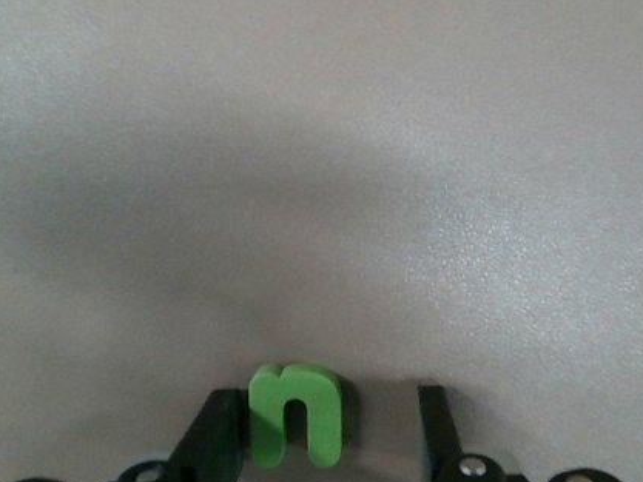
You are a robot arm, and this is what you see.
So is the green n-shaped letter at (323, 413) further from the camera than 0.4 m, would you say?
No
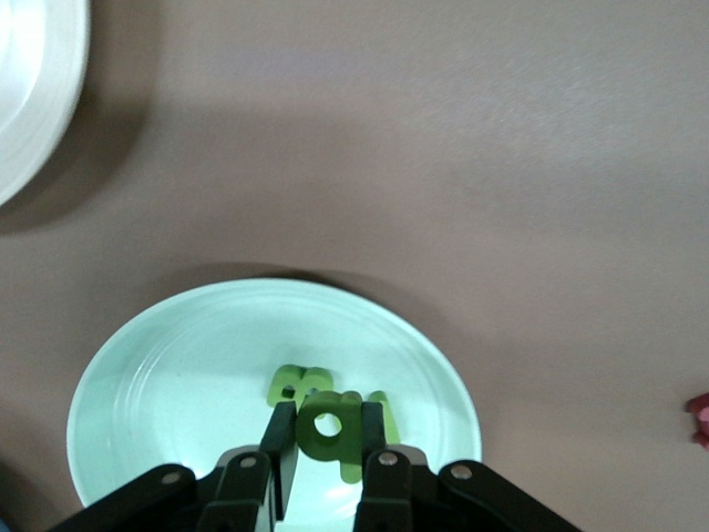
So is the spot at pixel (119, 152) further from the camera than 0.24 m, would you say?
No
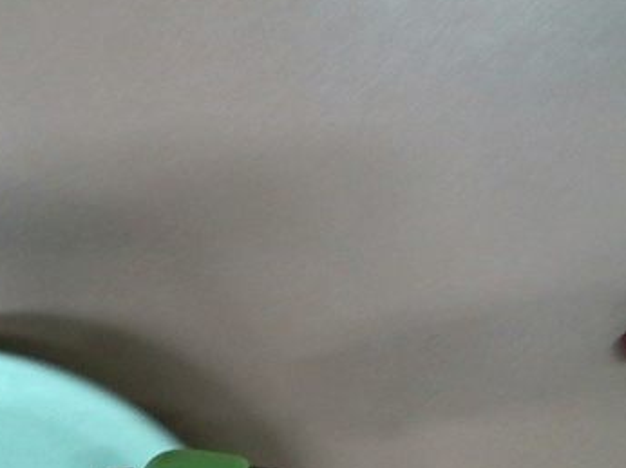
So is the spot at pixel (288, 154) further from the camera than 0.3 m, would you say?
No
